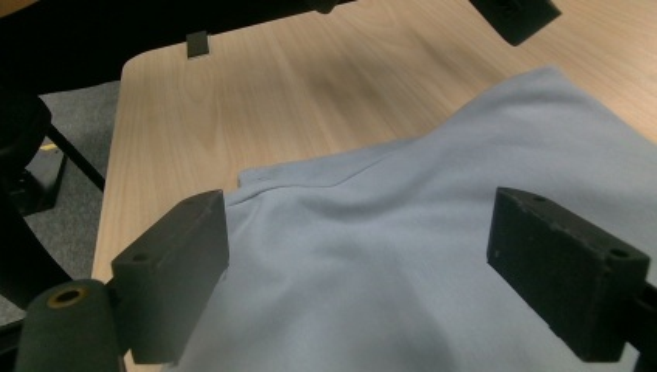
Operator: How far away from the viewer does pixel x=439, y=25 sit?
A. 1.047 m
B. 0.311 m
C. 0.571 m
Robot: B
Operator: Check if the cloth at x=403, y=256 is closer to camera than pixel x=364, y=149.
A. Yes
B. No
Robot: A
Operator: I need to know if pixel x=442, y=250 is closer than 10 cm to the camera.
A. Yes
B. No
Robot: B
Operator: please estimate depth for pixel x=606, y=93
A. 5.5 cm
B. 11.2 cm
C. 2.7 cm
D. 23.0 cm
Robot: D
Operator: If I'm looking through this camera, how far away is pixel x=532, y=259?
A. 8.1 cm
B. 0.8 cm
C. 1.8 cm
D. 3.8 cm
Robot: A
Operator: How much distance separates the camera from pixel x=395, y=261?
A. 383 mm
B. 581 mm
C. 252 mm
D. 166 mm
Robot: D
